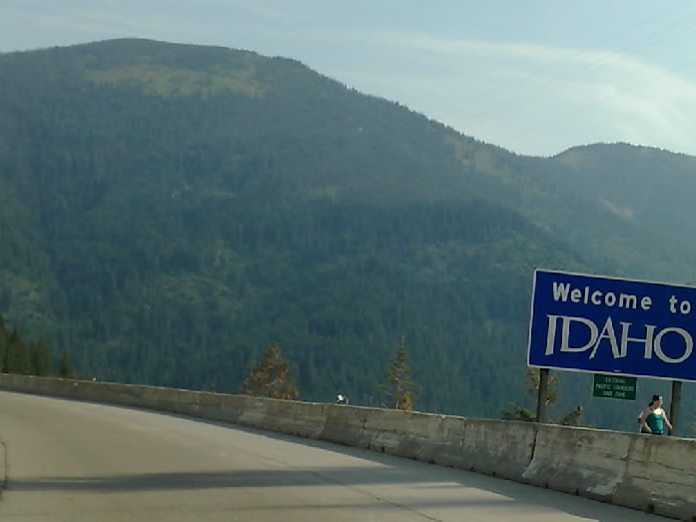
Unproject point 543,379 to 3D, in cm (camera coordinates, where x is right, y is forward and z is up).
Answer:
(348, 2185, -211)

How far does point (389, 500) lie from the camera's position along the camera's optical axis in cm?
1401

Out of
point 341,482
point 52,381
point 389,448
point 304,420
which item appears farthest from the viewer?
point 52,381

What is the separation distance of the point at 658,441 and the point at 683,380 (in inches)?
374

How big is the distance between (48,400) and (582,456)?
3007cm

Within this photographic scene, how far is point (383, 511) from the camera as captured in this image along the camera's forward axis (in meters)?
12.9

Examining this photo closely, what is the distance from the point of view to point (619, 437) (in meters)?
14.8

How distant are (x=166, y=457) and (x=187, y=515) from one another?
6.98 meters

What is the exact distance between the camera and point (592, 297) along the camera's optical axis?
2242 centimetres

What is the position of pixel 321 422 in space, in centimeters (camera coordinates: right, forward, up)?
(-57, 2608, -343)

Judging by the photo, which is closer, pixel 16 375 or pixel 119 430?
pixel 119 430

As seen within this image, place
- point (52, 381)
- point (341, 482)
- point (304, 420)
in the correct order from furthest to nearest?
point (52, 381) → point (304, 420) → point (341, 482)

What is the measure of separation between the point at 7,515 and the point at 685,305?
1443cm

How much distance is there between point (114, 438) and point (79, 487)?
861 centimetres

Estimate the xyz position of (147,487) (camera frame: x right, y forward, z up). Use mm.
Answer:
(-2363, 14517, -2669)

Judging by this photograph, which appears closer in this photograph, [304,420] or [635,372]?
[635,372]

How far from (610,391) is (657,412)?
1.06 meters

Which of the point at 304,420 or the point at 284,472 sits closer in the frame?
the point at 284,472

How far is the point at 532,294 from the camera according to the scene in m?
22.3

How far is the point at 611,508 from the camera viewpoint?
1401 centimetres

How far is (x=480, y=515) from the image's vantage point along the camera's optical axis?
42.2 feet

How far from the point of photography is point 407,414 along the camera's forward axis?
21.6 m

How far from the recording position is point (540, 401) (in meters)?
20.9
